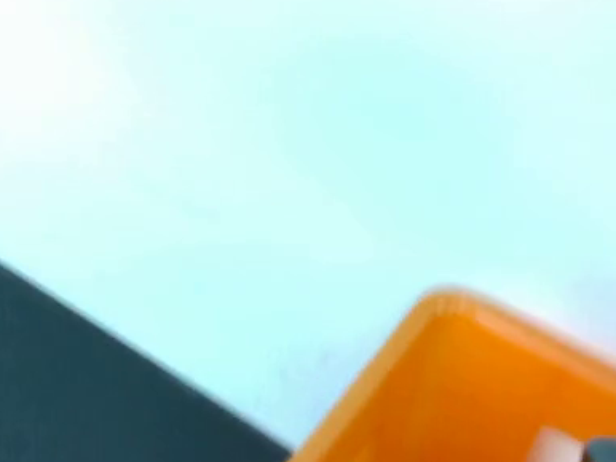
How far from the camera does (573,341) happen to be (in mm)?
260

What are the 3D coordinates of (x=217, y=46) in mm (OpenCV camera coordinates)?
(-26, -53, 280)

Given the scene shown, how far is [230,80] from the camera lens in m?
0.284

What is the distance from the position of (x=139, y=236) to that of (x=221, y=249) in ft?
0.125

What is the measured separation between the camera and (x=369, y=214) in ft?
0.922

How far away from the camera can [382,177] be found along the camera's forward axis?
0.271 meters

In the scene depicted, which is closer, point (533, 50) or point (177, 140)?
point (533, 50)

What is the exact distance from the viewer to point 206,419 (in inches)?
14.07

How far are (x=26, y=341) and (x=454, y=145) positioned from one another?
201mm

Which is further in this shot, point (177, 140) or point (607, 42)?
point (177, 140)

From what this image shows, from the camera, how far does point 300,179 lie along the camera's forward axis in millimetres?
289

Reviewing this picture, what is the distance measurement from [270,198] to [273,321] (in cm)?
5.3

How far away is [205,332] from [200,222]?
0.170ft

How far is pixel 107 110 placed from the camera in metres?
0.322

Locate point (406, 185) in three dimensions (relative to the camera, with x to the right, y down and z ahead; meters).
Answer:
(0.027, -0.013, 0.268)

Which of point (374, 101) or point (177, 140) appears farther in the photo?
point (177, 140)

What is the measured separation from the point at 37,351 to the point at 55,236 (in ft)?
0.147

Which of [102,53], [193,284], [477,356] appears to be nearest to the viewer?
[477,356]

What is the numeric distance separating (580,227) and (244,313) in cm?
13.6

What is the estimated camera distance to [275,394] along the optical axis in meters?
0.355

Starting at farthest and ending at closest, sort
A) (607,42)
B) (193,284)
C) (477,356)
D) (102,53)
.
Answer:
(193,284) → (102,53) → (477,356) → (607,42)

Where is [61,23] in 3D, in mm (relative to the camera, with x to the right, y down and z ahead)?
(-78, -66, 311)

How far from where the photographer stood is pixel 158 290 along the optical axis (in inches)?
14.19
